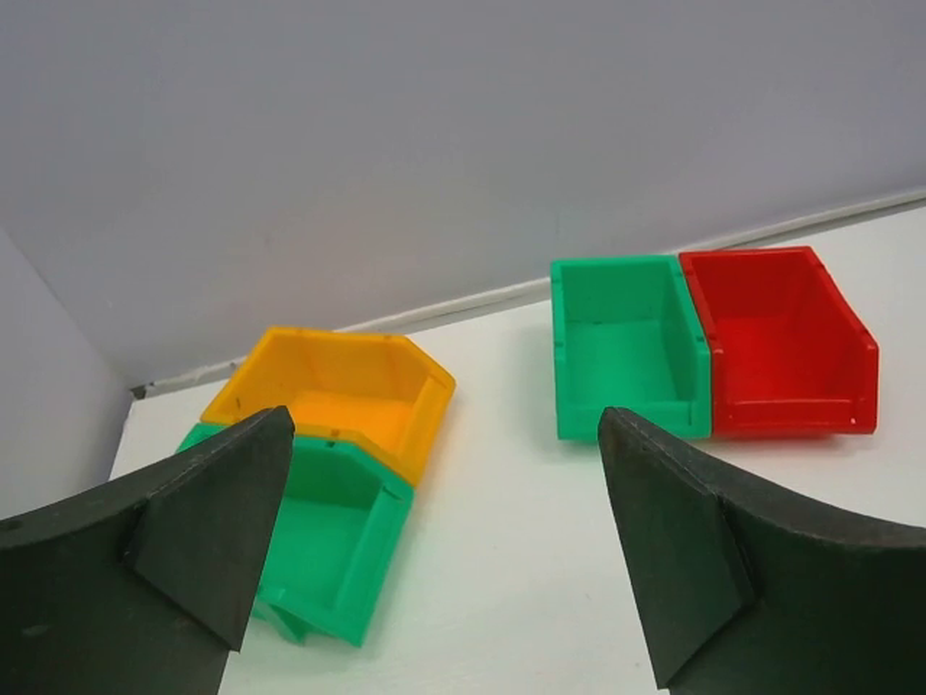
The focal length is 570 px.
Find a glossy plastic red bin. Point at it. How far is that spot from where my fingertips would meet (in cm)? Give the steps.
Where the fingertips would meet: pixel (444, 417), depth ≈ 14.9 cm
Glossy plastic red bin: pixel (792, 351), depth ≈ 52.1 cm
Ahead = object depth - fingertip depth = 52.1 - 14.9 = 37.2 cm
Right of the fingertips ≈ 30.7 cm
Down from the fingertips ≈ -2.0 cm
Total distance = √(ahead² + right² + down²) = √(37.2² + 30.7² + (-2.0)²) = 48.3 cm
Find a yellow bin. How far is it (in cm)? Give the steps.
Position in the image: (371, 391)
Edge pixels: (245, 361), (440, 420)
Span in pixels = √((440 - 245)² + (420 - 361)²) = 204 px
True span ≈ 18.1 cm
Distance from the camera = focal length × true span / span in pixels = 570 × 18.1 / 204 = 50.6 cm
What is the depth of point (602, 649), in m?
0.363
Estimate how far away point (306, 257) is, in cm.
59.3
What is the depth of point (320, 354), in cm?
53.1
